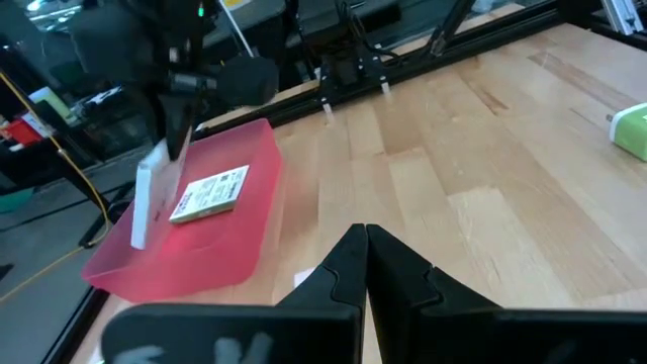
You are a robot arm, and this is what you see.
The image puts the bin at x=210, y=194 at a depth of 1.6 ft.
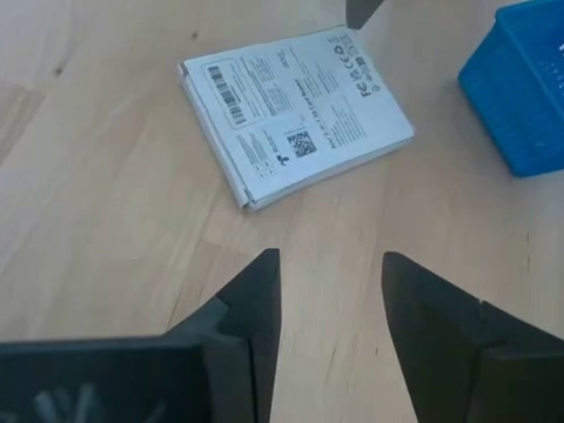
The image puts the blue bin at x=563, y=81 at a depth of 1.0 ft.
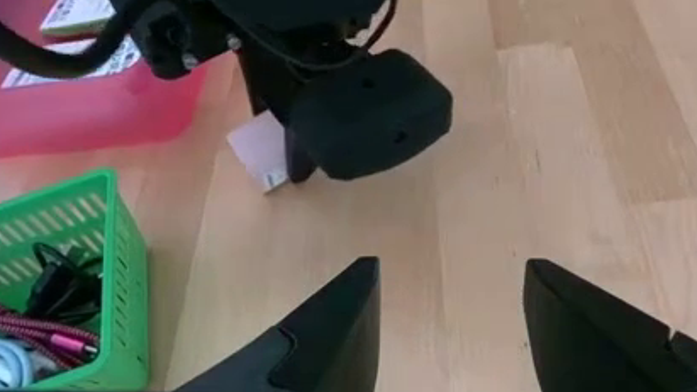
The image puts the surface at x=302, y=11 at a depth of 0.6 ft.
